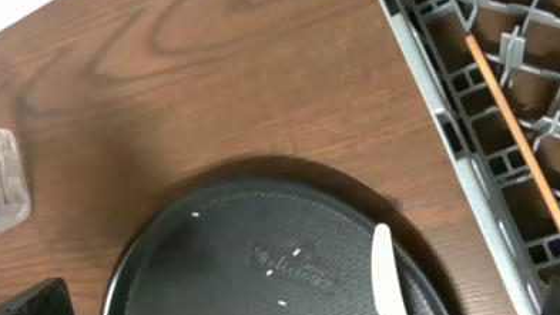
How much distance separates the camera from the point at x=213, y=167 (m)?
0.450
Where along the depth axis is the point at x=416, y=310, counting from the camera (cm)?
35.9
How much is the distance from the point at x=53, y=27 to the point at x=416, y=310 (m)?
0.495
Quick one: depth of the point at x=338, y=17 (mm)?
395
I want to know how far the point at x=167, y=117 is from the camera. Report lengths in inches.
18.7
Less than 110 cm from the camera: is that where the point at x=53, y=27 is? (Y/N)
Y
